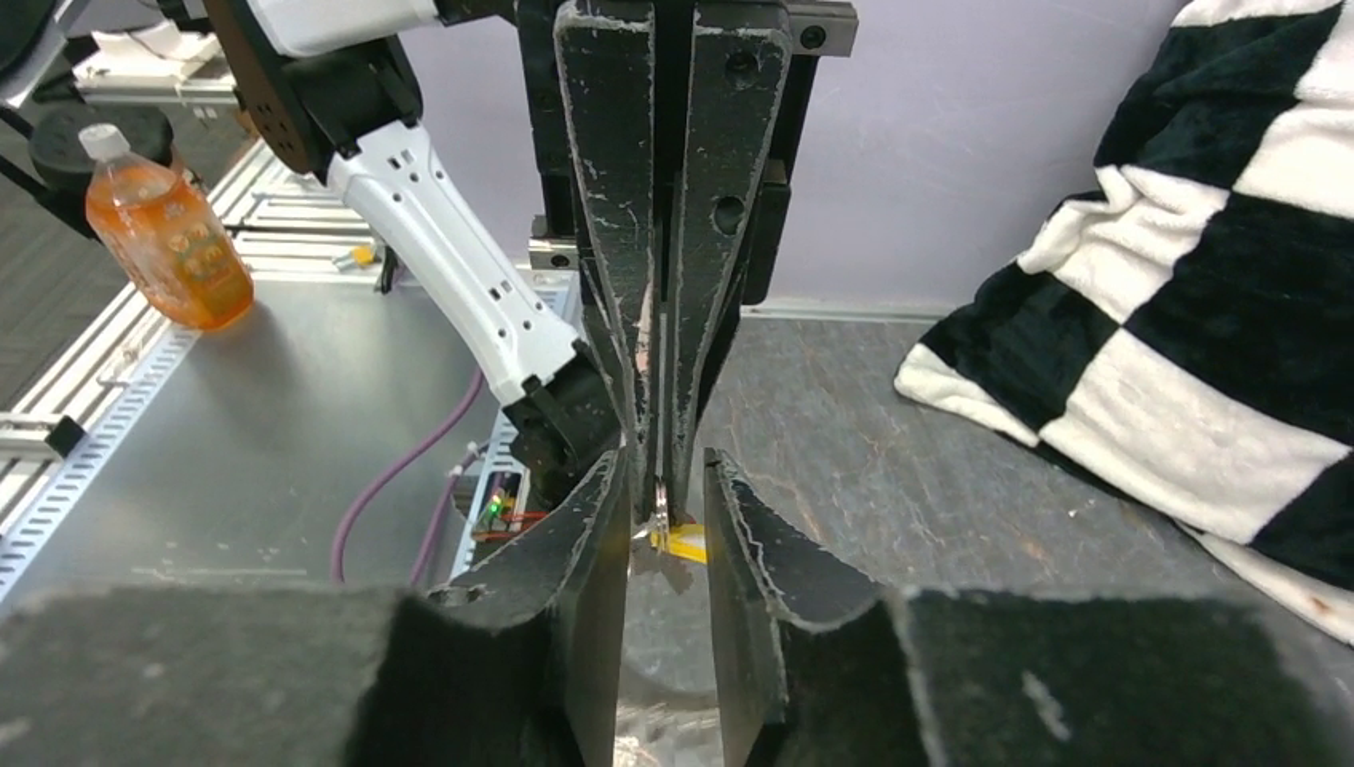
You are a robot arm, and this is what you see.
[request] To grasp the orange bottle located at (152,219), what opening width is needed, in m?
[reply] 0.098
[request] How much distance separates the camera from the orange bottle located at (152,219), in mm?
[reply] 621
